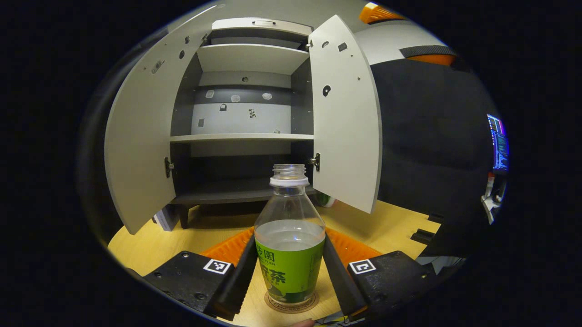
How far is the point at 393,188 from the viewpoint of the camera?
827mm

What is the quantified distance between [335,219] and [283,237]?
0.452 metres

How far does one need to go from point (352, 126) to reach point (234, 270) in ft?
1.156

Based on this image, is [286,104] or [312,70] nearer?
[312,70]

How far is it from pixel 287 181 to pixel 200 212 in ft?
1.808

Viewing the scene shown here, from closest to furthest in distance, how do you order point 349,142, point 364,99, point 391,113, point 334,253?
point 334,253 < point 364,99 < point 349,142 < point 391,113

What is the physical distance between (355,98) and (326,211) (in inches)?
18.67

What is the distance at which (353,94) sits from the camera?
0.927 feet

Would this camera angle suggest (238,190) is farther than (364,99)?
Yes

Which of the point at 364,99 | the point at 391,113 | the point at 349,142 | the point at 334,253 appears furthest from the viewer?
the point at 391,113

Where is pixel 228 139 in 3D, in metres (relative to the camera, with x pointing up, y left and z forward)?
(0.087, 0.182, 0.396)

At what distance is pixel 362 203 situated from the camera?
0.953 feet

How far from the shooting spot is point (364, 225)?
416 mm

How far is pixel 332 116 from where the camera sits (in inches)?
14.62

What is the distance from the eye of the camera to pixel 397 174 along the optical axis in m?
0.797

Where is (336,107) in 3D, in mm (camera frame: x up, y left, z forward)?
(177, -124, 347)

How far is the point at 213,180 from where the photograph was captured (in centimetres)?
58.7

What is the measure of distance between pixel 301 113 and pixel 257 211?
494mm

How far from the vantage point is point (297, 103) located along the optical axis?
61.1cm

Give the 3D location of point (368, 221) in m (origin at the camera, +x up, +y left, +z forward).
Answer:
(-0.232, -0.288, 0.439)

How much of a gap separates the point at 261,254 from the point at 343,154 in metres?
0.314

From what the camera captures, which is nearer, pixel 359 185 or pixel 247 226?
pixel 359 185

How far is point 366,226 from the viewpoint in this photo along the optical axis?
1.333 ft
